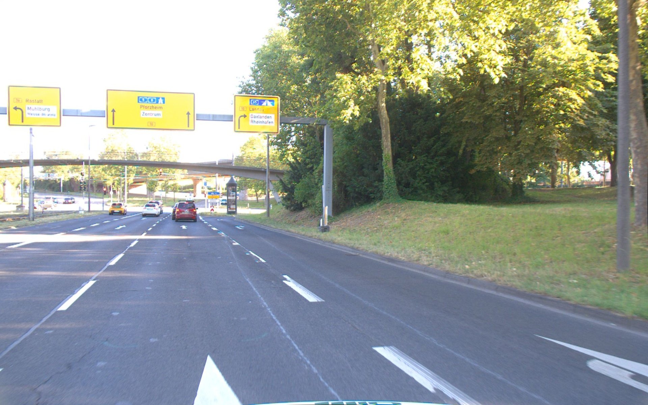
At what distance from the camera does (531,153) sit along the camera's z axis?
26.4 meters

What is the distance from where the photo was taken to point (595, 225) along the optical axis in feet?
47.6

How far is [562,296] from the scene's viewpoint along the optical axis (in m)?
8.52

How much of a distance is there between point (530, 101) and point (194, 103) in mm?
18555

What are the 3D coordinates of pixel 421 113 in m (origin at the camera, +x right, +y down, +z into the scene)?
(5.38, -4.76, 31.80)

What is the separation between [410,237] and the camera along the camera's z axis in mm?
19135

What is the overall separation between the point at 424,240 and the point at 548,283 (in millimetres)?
8484

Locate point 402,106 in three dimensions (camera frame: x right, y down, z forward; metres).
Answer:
(4.27, -5.12, 31.59)

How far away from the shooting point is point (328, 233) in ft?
80.2

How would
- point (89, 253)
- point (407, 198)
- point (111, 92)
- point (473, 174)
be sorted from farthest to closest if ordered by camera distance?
point (473, 174) → point (407, 198) → point (111, 92) → point (89, 253)

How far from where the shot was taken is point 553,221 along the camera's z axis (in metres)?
16.2

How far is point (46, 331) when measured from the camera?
21.9 ft

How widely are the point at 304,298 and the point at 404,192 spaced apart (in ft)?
72.9

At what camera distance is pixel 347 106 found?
3010 cm

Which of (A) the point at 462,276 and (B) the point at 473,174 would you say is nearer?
(A) the point at 462,276

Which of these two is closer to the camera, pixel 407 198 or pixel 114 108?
pixel 114 108

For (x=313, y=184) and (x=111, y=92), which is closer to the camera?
(x=111, y=92)

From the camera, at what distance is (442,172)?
100 feet

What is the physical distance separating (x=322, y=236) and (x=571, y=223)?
10622 millimetres

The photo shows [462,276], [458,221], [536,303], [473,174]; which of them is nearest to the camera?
[536,303]

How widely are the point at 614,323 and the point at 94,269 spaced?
10852 mm

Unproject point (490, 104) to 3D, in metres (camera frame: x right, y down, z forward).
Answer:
(9.77, -5.45, 32.99)

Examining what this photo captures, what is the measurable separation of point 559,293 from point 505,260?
3590 millimetres
